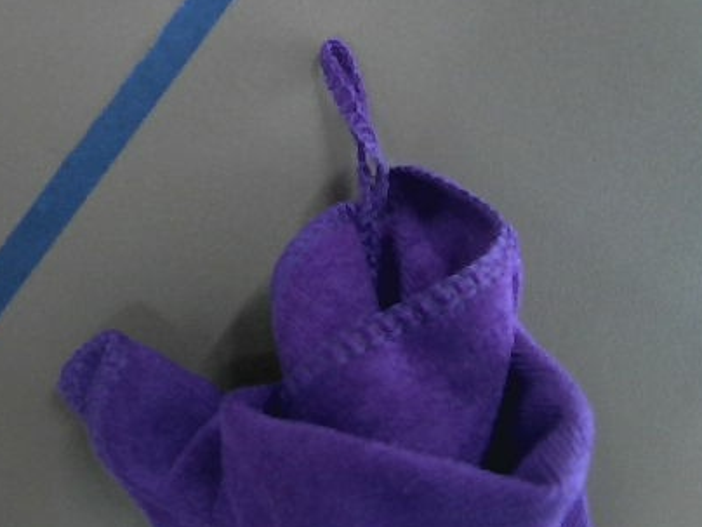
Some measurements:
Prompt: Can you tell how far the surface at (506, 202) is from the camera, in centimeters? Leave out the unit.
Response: 22.1

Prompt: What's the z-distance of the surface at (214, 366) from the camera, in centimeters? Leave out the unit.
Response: 21.2

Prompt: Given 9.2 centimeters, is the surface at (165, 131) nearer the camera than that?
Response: Nope.

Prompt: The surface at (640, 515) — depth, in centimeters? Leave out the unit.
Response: 23.3

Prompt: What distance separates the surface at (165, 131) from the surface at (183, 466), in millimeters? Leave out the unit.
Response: 84

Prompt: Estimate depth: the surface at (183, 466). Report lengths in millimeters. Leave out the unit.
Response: 185

